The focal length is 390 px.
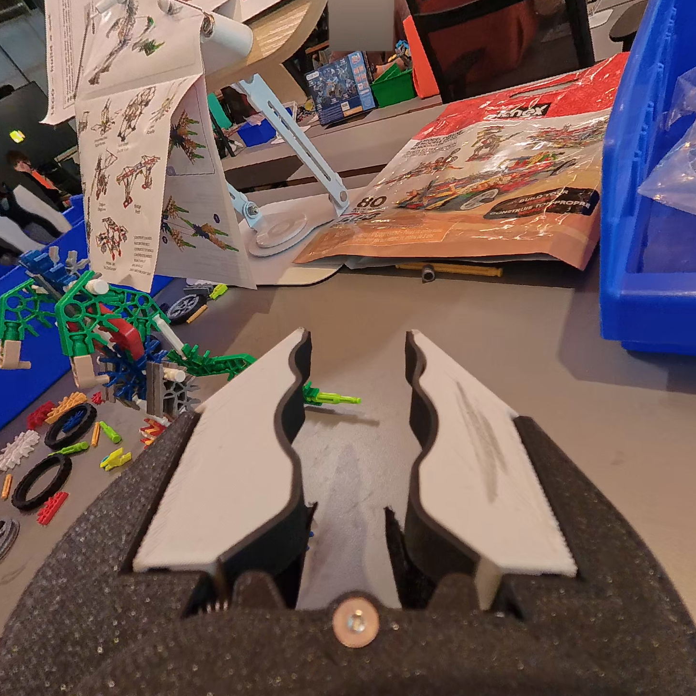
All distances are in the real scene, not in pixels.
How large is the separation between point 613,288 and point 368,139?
520 mm

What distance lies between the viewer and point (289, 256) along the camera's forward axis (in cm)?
40.4

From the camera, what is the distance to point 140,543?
0.064 metres

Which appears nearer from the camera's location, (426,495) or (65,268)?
(426,495)

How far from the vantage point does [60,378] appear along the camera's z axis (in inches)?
16.55

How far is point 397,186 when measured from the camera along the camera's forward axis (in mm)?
418

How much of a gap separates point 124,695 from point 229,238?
1.004ft

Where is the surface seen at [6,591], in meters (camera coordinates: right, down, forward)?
(-0.211, 0.151, 0.234)

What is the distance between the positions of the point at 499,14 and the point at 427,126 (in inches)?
33.60

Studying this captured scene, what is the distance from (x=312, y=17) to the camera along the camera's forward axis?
0.777ft

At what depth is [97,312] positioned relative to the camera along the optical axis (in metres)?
0.181

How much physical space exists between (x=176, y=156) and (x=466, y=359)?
25.9cm

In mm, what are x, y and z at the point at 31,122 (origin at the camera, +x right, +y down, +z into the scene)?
(-3970, -2811, 5210)

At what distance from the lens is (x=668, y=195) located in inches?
6.83

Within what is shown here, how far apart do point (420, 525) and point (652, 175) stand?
199 millimetres

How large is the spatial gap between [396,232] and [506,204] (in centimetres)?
8.3

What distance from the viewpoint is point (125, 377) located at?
0.719 feet

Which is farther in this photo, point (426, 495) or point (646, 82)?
point (646, 82)

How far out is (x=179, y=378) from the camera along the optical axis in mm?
202

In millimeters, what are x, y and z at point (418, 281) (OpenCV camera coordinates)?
(53, -49, 294)
